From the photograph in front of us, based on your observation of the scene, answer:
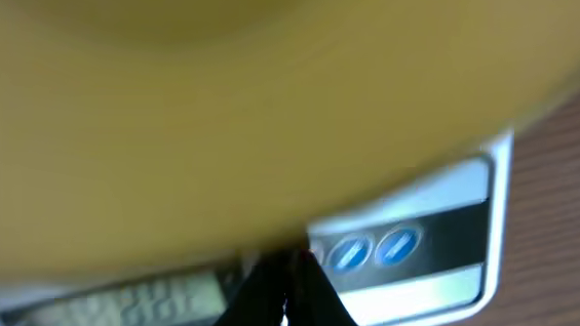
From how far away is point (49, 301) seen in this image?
9.0cm

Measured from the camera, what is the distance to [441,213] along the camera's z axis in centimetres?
9.6

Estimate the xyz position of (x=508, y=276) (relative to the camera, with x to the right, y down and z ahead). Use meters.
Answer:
(0.084, 0.044, 0.129)

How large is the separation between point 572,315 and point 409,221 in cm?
10.3

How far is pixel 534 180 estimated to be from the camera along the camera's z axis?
11.9 centimetres

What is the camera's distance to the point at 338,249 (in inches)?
3.77

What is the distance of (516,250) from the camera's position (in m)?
0.13

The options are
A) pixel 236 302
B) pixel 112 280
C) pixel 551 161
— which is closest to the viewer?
pixel 236 302

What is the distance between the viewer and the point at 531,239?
0.13m

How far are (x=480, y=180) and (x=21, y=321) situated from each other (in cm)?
13.3

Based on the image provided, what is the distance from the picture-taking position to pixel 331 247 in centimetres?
9.5

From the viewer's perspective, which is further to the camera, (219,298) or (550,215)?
(550,215)

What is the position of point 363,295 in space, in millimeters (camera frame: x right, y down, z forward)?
(23, 41, 104)

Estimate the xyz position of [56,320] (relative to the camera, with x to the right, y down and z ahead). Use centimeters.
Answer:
(-6.5, 4.4, 9.3)

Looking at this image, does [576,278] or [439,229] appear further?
[576,278]

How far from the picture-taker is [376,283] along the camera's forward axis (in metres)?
0.10

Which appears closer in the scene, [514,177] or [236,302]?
[236,302]

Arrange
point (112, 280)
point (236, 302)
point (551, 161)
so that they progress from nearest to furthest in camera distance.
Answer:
point (236, 302), point (112, 280), point (551, 161)

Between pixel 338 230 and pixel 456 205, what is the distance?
0.04 m

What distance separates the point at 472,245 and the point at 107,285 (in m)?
0.11

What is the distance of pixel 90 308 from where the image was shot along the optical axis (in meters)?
0.09

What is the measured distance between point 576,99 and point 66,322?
0.574ft

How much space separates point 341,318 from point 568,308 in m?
0.13
